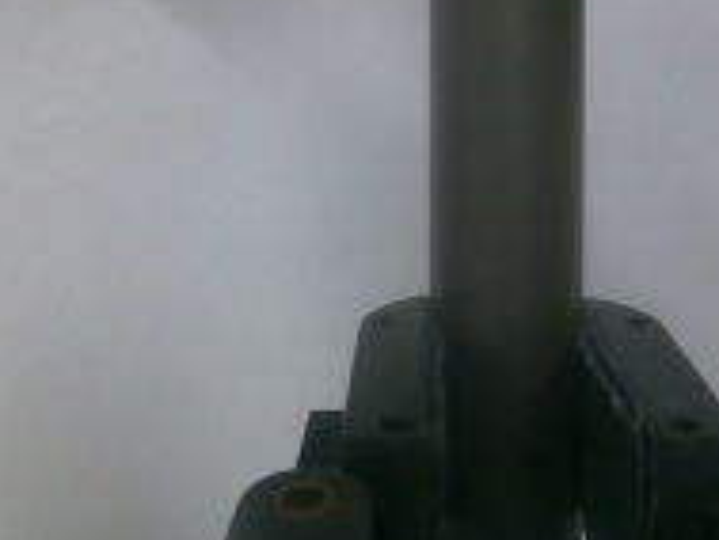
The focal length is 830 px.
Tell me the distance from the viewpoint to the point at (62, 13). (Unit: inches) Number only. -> 8.6
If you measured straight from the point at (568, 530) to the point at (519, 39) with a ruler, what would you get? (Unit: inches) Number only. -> 2.0
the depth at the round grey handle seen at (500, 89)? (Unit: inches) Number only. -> 3.1
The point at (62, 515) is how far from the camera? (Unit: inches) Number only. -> 7.1
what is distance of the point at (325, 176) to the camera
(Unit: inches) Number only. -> 7.7
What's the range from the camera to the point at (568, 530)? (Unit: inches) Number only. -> 3.4
